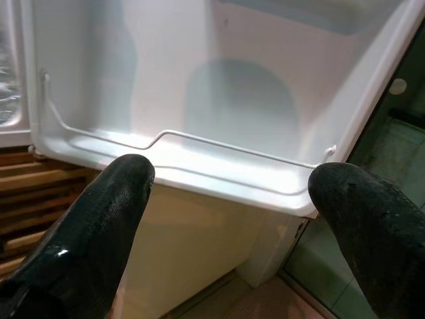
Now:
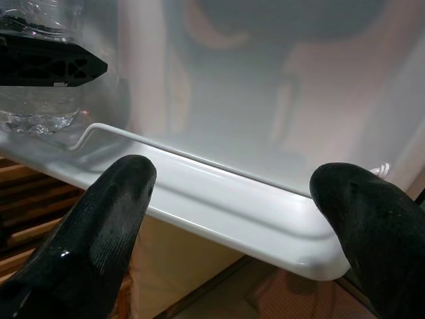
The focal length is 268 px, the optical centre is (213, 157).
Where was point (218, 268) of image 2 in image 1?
[198, 289]
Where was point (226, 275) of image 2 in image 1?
[205, 297]
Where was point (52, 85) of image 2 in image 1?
moved
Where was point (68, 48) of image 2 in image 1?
moved
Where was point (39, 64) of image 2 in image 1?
moved
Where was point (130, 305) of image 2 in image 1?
out of view
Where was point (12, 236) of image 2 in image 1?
[8, 243]
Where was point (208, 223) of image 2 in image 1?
moved
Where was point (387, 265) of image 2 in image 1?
on the gripper
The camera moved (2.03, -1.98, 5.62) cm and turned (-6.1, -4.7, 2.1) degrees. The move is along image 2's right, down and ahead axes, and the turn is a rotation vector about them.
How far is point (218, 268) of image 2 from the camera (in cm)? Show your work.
Match in image 1: (198, 289)
Lens distortion: small
Corrected for the turn = (198, 289) rotated by (6.1, 4.7, -2.1) degrees = (224, 255)
Disparity in y = 255 - 268 = -13 px
Pixels from centre = 255 - 157 = 98 px
Depth = (focal length * move down - pixels from centre * move ahead) / disparity = (268 * (-1.98) - 98 * 5.62) / (-13) = (-530.64 - 550.76) / (-13) = -1081.4 / (-13) = 83.2 cm
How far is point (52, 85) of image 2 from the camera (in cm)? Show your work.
Match in image 1: it moved, so can't triangulate
Depth ≈ 17.3 cm
